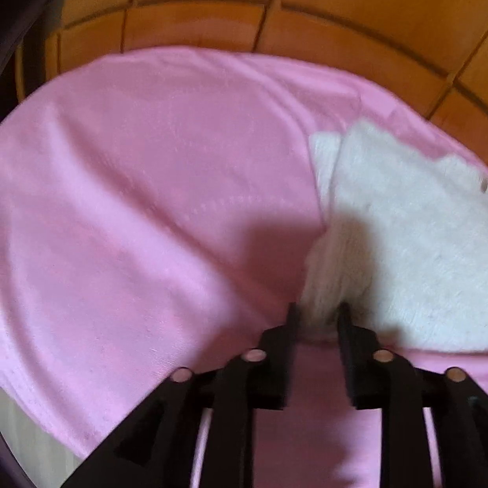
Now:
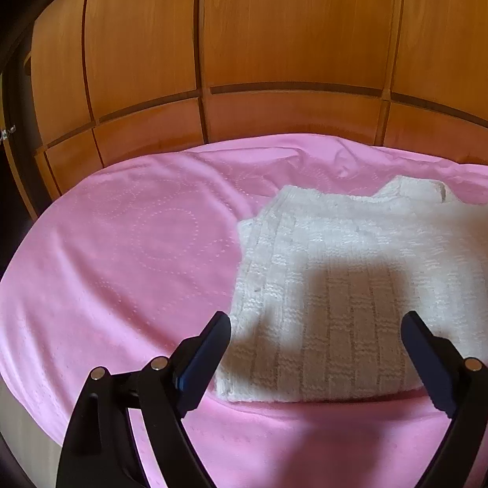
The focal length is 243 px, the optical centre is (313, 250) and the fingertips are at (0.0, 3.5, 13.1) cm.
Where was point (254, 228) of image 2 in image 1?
[347, 144]
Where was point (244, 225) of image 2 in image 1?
[322, 137]
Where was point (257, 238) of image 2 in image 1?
[353, 155]
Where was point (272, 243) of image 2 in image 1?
[368, 166]
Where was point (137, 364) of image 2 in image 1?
[152, 284]
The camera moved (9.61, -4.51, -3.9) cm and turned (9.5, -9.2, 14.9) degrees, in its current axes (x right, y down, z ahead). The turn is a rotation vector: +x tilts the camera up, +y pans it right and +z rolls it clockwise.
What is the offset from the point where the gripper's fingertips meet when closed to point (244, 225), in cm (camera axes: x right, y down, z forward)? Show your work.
Same point in image 1: (322, 137)
Lens distortion: small
Corrected for the turn = (322, 137) rotated by (-9.5, 9.2, -14.9) degrees = (336, 178)
Disparity in x = 336 − 244 = 92 px
Pixels from centre = 336 − 313 = 23 px
Depth = (focal length × move right − pixels from centre × move ahead) ÷ disparity = (243 × 9.61 − 23 × (-3.9)) ÷ 92 = (2335.23 − (-89.7)) ÷ 92 = 2424.93 ÷ 92 = 26.4 cm
Right of the camera ≈ -7.8 cm
Down from the camera ≈ -2.9 cm
Offset = (right, down, depth) − fingertips = (-7.8, -2.9, 26.4) − (0.0, 3.5, 13.1) = (-7.8, -6.4, 13.3) cm
If I closed now, would that point be between the fingertips? no
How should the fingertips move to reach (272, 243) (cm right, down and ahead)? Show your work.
Same point in image 1: (368, 166)
Lens distortion: small
Corrected for the turn = (368, 166) rotated by (-9.5, 9.2, -14.9) degrees = (388, 190)
Disparity in x = 388 − 272 = 116 px
Pixels from centre = 388 − 313 = 75 px
Depth = (focal length × move right − pixels from centre × move ahead) ÷ disparity = (243 × 9.61 − 75 × (-3.9)) ÷ 116 = (2335.23 − (-292.5)) ÷ 116 = 2627.73 ÷ 116 = 22.7 cm
Right of the camera = (x − centre x) × depth ÷ focal length = (272 − 313) × 22.7 ÷ 243 = -3.8 cm
Down from the camera = (y − centre y) × depth ÷ focal length = (243 − 250) × 22.7 ÷ 243 = -0.7 cm
Offset = (right, down, depth) − fingertips = (-3.8, -0.7, 22.7) − (0.0, 3.5, 13.1) = (-3.8, -4.2, 9.6) cm
If I closed now, would that point be between the fingertips? no
